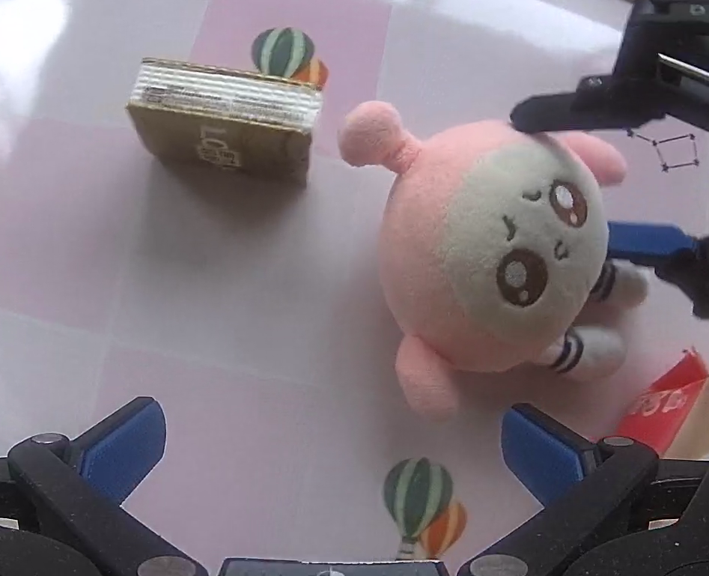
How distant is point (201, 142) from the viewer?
0.687 ft

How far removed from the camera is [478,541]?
21.9 cm

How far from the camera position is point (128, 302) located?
0.223 meters

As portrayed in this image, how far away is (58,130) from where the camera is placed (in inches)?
9.21

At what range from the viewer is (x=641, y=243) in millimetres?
190

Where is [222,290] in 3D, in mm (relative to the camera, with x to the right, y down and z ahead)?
(-54, 1, 228)

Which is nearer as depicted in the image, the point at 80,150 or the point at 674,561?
the point at 674,561

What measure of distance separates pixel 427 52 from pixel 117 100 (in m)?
0.153

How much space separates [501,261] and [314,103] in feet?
0.282

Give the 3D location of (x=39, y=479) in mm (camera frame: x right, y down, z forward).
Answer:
(-51, 32, 77)

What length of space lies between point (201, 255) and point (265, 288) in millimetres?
31

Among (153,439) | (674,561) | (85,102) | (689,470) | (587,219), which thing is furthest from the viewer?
(85,102)

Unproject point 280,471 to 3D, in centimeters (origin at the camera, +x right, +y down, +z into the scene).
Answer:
(-2.9, 7.4, 21.6)

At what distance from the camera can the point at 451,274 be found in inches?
6.75

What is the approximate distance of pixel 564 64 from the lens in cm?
26.6

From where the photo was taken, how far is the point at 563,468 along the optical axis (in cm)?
10.3

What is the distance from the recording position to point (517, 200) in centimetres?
16.9

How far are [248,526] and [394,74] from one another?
0.212 meters

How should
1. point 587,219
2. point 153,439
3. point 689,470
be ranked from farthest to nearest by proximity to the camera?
point 587,219 → point 153,439 → point 689,470

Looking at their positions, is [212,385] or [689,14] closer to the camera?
[689,14]

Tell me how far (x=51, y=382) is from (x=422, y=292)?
6.27 inches

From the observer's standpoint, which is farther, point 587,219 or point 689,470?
point 587,219

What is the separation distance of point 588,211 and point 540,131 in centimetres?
3.1
